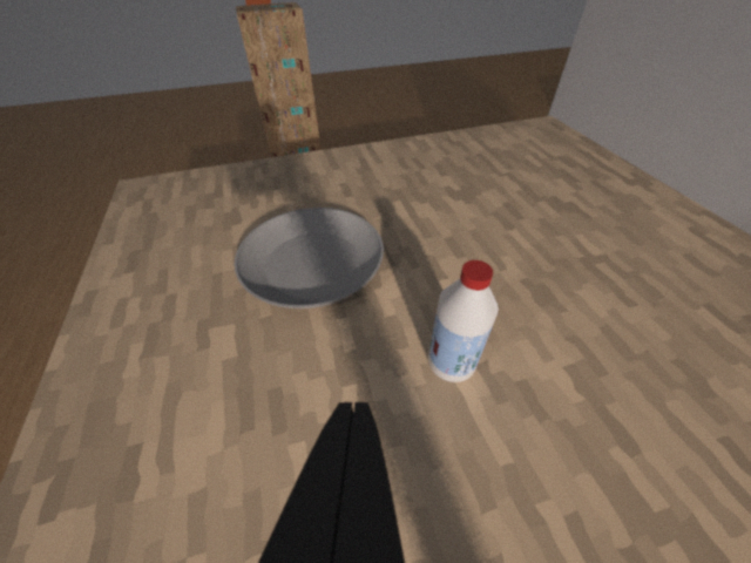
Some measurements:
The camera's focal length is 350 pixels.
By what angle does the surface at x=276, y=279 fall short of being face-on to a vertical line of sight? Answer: 0°
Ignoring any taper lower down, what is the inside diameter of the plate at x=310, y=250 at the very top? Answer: 0.232 meters
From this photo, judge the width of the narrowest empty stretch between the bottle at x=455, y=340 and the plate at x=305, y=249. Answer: 0.128 meters
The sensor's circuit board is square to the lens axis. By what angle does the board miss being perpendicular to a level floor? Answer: 47°
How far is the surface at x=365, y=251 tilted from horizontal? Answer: 28°
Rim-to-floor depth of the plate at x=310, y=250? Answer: 0.029 meters
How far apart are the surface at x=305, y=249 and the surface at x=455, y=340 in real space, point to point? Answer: 0.337 meters
